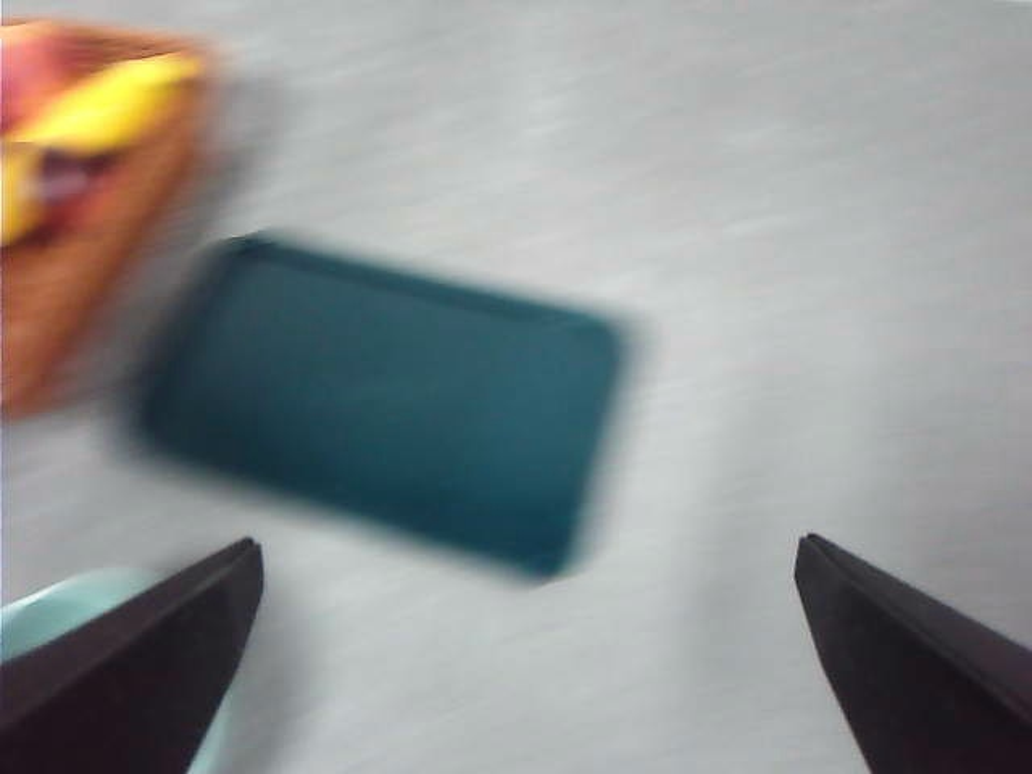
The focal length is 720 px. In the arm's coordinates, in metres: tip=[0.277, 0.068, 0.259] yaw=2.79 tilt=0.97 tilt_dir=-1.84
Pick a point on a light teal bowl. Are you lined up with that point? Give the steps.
Light teal bowl: pixel (41, 616)
Going straight down, the gripper lands at: (590, 752)
Gap right in the picture ≈ -0.257 m
Gap up in the picture ≈ 0.057 m
Picture right, in the arm's axes = (cos(yaw), sin(yaw)) = (cos(2.79), sin(2.79)) = (-0.939, 0.344)
Picture up, in the arm's axes = (-sin(yaw), cos(yaw)) = (-0.344, -0.939)
Move = gap right · picture right + gap up · picture up = -0.257 · (-0.939, 0.344) + 0.057 · (-0.344, -0.939) = (0.222, -0.142) m
Target = tip + move = (0.277, 0.068) + (0.222, -0.142) = (0.499, -0.074) m
Distance to move = √(0.222² + (-0.142)²) = 0.264 m
Lined up (within 0.02 m)? 0.264 ≥ 0.02, so no
